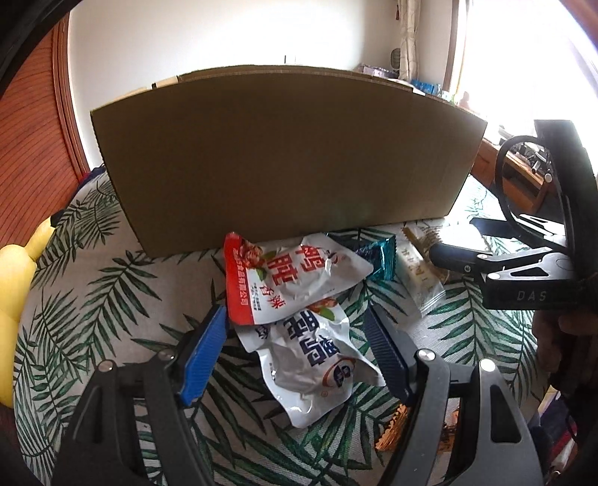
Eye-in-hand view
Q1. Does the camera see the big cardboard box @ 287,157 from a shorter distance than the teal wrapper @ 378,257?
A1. Yes.

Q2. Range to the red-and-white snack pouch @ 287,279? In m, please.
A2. 0.138m.

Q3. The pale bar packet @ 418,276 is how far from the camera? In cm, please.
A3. 14.5cm.

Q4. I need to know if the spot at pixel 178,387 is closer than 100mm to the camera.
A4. Yes.

